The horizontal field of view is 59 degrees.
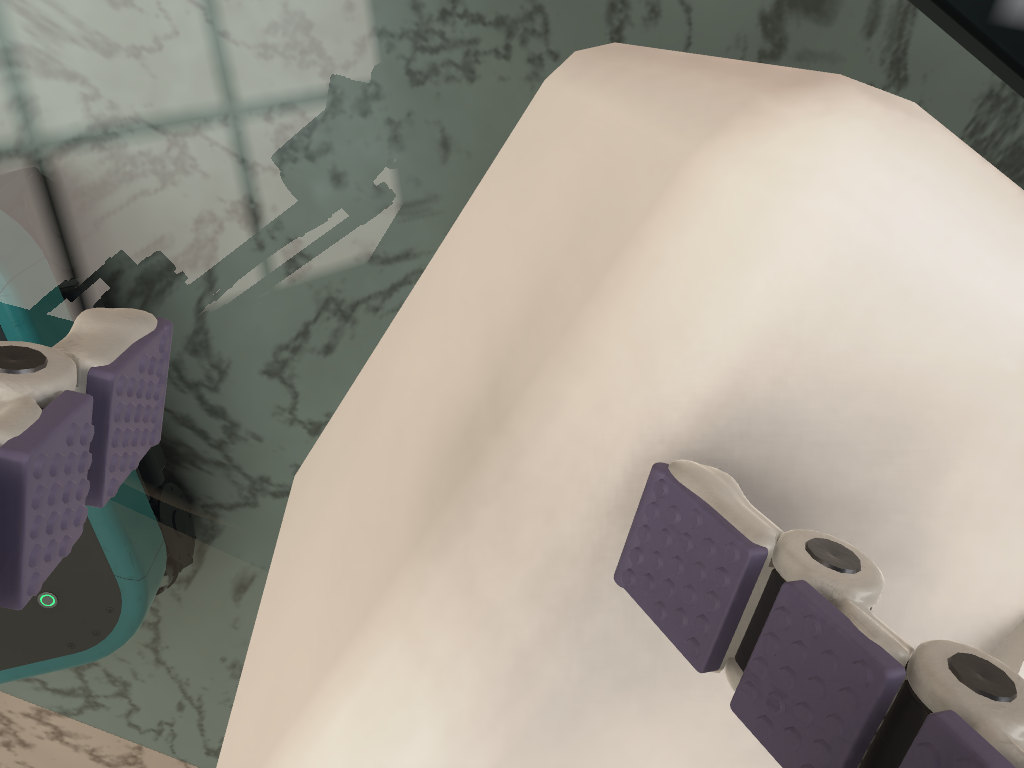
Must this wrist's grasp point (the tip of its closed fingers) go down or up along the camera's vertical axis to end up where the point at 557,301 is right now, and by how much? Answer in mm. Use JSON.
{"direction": "up", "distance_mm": 30}

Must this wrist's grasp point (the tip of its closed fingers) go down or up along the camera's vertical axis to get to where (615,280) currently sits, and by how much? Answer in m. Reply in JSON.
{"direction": "up", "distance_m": 0.032}

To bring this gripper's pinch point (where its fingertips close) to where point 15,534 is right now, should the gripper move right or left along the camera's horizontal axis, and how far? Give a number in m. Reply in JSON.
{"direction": "left", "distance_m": 0.051}

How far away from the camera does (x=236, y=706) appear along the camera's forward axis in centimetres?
26.3

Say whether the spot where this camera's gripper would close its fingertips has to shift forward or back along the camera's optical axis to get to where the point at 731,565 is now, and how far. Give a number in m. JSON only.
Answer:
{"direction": "back", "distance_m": 0.024}

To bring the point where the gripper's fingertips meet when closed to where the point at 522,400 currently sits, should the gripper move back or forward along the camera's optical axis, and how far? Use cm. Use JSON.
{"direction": "forward", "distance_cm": 2.7}

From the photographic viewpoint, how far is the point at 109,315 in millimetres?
137

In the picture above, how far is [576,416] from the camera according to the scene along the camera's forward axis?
0.533 feet

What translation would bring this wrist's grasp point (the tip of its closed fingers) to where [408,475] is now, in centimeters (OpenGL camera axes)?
(-1.9, -1.0, -7.4)

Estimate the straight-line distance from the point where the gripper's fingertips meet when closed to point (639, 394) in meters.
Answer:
0.032

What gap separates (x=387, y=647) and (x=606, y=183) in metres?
0.110

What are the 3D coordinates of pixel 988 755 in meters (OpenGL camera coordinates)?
(0.050, -0.039, -0.094)

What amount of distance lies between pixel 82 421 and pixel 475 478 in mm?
82

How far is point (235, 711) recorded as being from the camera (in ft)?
0.856

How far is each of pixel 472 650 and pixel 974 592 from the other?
95 mm

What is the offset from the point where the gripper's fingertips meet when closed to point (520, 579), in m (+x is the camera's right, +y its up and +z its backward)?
(0.008, -0.023, -0.017)

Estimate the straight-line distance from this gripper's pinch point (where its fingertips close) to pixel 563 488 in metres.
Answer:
0.022

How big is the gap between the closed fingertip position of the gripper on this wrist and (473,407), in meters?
0.054

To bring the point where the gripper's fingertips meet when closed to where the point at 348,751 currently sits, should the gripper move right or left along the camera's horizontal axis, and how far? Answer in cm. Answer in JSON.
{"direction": "left", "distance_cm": 2.7}

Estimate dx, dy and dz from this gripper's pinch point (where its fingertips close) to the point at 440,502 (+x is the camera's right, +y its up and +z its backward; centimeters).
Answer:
(-0.8, -1.2, -3.9)
